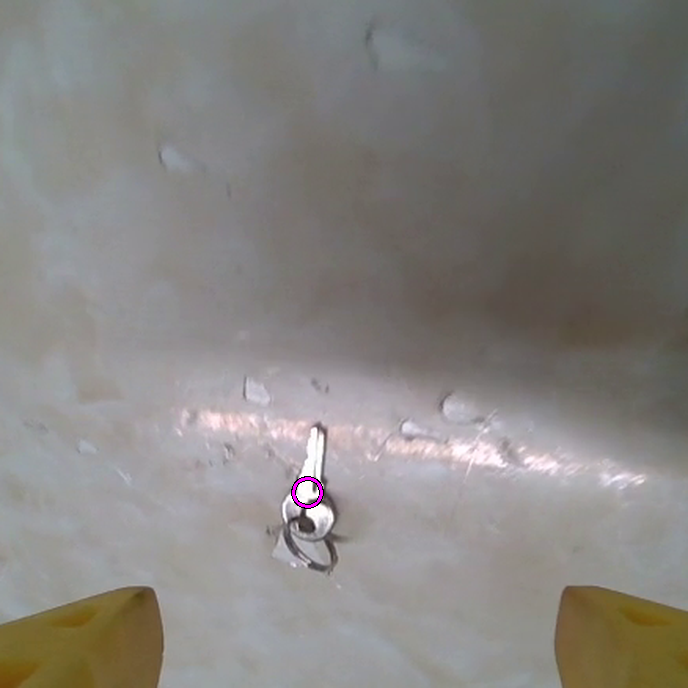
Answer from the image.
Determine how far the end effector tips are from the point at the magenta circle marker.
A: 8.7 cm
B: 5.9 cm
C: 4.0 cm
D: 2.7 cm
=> B
